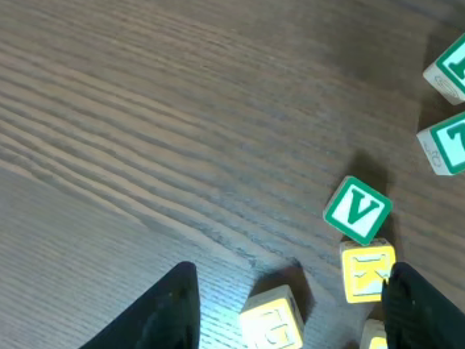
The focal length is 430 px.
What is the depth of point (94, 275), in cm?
28.4
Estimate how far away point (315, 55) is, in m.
0.288
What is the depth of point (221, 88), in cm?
29.0
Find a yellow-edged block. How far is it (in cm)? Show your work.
Position in the image: (368, 261)
Opposite edges: (367, 247), (371, 301)
Span in pixels = sqrt((371 - 367)^2 + (301 - 247)^2) = 54 px
Physical span ≈ 3.0 cm
Distance = focal length * physical span / span in pixels = 430 * 3.0 / 54 = 23.9 cm
